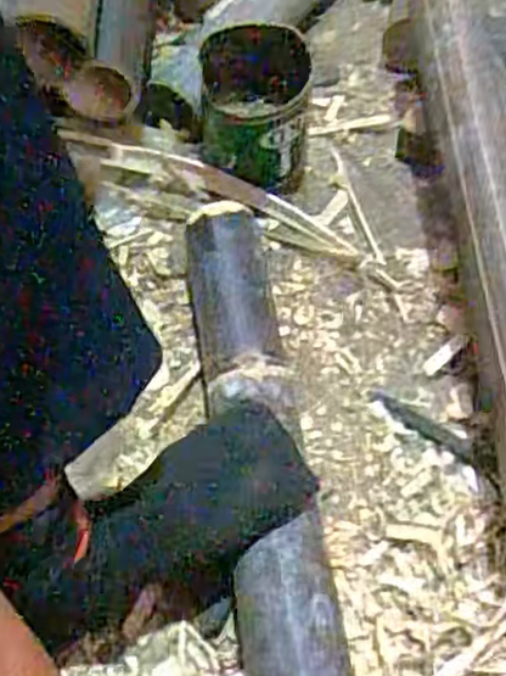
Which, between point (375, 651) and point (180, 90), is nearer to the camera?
point (375, 651)

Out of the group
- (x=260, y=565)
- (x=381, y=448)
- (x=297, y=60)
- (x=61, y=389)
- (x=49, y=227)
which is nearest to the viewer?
(x=49, y=227)

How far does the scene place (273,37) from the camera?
719 mm

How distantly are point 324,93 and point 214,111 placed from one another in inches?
5.14

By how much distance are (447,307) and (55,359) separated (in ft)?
1.21

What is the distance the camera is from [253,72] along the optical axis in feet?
2.46

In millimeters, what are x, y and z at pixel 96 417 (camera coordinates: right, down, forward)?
(-94, 47, 492)

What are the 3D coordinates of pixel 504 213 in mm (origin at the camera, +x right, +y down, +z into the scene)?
(205, -101, 680)

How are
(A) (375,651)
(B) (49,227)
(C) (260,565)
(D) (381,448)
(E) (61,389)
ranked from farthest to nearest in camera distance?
1. (D) (381,448)
2. (A) (375,651)
3. (C) (260,565)
4. (E) (61,389)
5. (B) (49,227)

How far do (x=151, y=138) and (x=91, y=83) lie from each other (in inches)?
2.87

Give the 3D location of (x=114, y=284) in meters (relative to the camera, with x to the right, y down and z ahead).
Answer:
(-0.076, -0.030, 0.453)

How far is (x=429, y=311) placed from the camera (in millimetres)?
709

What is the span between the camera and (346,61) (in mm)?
854

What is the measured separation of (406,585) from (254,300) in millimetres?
268

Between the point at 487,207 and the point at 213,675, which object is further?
the point at 487,207

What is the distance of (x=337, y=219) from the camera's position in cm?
75.9

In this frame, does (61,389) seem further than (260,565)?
No

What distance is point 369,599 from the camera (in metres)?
0.60

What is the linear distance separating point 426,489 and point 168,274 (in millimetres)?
293

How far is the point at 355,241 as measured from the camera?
2.457 ft

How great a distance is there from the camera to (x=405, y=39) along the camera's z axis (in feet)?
2.67

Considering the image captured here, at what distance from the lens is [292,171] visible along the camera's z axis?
77.4cm

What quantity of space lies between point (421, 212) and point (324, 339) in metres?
0.15
